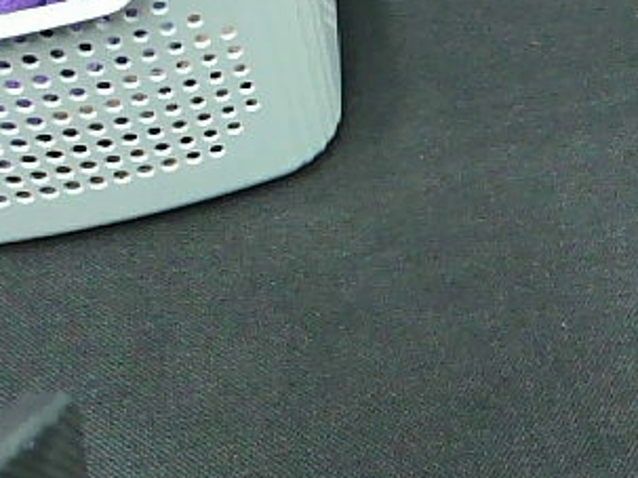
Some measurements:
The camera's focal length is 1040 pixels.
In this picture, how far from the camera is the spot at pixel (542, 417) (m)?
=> 0.390 m or so.
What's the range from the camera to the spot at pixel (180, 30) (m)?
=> It's about 0.398 m away.
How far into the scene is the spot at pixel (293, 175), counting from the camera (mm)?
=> Depth: 487 mm.
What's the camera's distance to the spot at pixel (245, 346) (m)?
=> Its depth is about 0.435 m.
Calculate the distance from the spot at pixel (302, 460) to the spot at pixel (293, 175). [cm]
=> About 14.3 cm apart.
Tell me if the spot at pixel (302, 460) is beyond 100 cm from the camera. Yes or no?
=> No.
